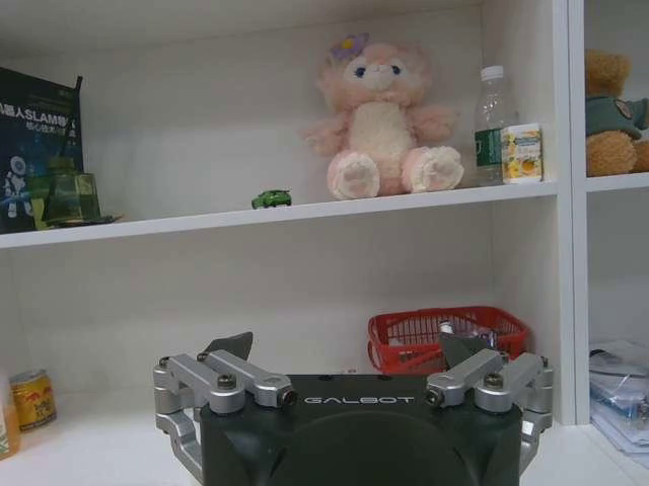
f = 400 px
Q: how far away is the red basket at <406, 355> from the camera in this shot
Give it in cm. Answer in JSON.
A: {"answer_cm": 61.8}
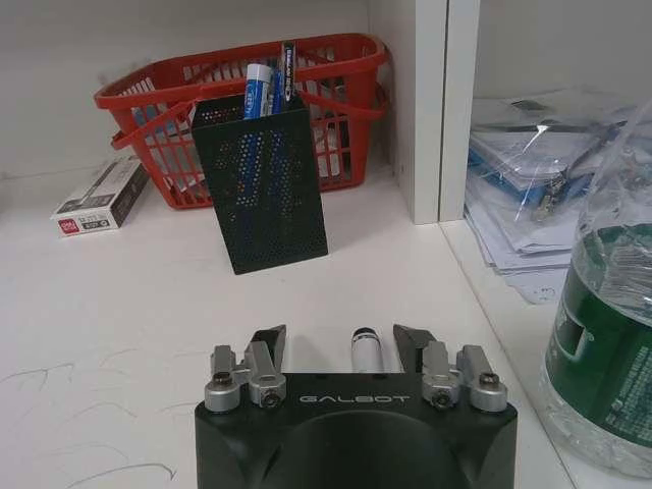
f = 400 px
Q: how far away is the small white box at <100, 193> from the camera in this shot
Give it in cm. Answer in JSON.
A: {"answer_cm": 39.7}
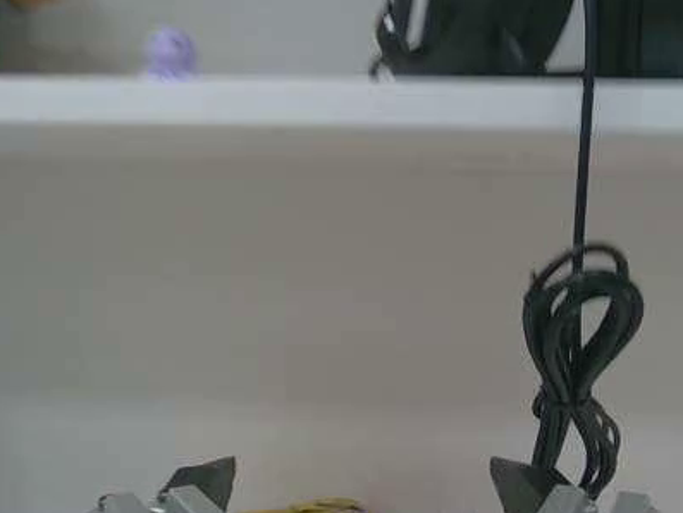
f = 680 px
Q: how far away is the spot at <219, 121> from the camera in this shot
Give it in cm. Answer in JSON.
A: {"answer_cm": 27.6}
